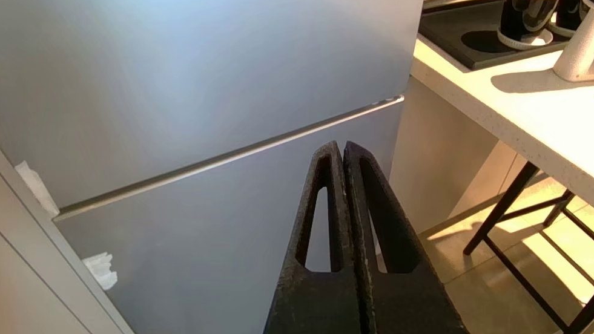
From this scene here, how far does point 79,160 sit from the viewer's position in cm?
51.4

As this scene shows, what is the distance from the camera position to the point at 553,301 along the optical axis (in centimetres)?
126.2

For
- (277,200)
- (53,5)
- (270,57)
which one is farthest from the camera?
(277,200)

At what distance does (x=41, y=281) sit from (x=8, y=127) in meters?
0.393

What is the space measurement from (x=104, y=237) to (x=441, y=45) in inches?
26.97

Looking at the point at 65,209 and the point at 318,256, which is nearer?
the point at 65,209

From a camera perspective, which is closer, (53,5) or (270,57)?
(53,5)

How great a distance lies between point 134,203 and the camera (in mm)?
595

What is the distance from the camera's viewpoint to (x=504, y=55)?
70.1 cm

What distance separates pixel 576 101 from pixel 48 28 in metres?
0.738

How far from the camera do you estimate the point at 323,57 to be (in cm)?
57.9

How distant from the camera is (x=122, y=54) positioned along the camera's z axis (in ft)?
1.485

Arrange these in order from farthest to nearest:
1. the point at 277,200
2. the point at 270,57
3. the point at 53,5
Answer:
the point at 277,200
the point at 270,57
the point at 53,5

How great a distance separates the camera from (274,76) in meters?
0.564

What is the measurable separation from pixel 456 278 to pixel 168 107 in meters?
1.172

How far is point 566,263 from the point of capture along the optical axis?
1.352 m

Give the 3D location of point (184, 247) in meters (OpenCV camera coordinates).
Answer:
(-0.201, 0.145, 0.707)

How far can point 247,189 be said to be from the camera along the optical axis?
0.687 meters

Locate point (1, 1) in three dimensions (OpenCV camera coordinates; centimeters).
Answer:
(-27.8, -15.6, 37.4)

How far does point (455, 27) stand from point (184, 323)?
33.48 inches

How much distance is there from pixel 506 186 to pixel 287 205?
103.9 centimetres

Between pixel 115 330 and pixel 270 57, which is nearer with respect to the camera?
pixel 270 57

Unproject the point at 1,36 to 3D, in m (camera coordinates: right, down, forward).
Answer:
(-0.292, -0.129, 0.392)
